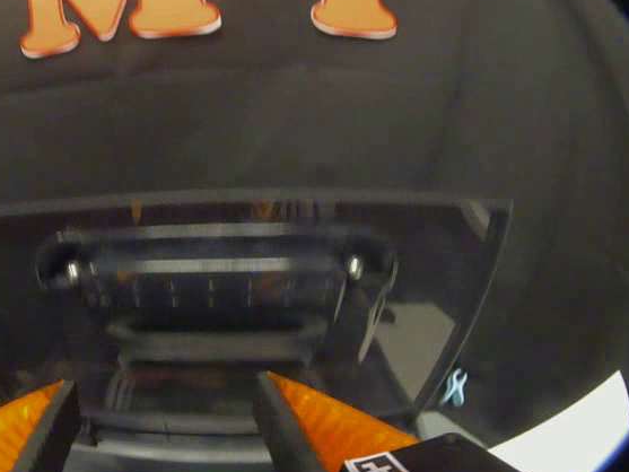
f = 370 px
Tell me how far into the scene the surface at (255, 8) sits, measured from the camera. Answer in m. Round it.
That's 0.53 metres.
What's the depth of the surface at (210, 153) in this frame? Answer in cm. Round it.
The depth is 65 centimetres.
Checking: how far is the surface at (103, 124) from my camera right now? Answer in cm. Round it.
About 58 centimetres from the camera.
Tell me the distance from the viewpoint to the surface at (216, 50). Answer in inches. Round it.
Roughly 22 inches from the viewpoint.
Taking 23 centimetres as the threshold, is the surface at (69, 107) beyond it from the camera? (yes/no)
yes
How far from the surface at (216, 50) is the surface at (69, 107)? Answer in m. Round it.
Around 0.31 metres, point to point.
